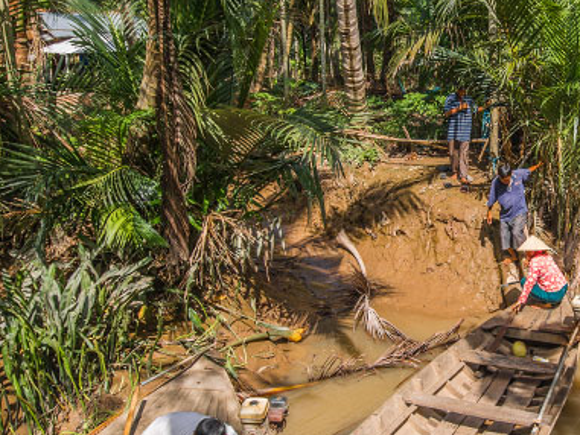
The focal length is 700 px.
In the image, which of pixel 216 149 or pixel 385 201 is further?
pixel 385 201

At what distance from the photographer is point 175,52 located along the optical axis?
6011 mm

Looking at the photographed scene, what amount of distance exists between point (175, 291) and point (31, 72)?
7.78ft

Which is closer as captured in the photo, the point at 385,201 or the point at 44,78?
the point at 44,78

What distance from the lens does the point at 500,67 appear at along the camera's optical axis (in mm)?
7543

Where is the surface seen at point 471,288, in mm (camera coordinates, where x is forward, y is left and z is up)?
(8072, -2150, -846)

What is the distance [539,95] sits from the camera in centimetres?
713

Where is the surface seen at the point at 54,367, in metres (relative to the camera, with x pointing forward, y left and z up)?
(5.49, 1.56, -1.03)

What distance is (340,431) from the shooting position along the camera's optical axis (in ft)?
18.6

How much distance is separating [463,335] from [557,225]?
7.13ft

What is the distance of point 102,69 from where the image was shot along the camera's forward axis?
6754mm

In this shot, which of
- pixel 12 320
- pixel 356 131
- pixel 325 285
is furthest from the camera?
pixel 325 285

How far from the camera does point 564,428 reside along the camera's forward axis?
17.6 ft

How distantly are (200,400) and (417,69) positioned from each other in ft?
27.8

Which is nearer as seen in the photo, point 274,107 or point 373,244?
point 274,107

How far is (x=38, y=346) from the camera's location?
520 cm

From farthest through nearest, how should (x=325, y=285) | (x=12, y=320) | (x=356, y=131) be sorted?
1. (x=325, y=285)
2. (x=356, y=131)
3. (x=12, y=320)

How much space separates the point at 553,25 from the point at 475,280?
3119 mm

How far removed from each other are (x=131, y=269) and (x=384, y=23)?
2789 millimetres

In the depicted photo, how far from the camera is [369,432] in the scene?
481 cm

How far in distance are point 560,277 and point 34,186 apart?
4.78 metres

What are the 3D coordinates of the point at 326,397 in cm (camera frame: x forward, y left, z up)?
(622, -36, -155)

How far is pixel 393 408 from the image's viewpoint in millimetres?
5129
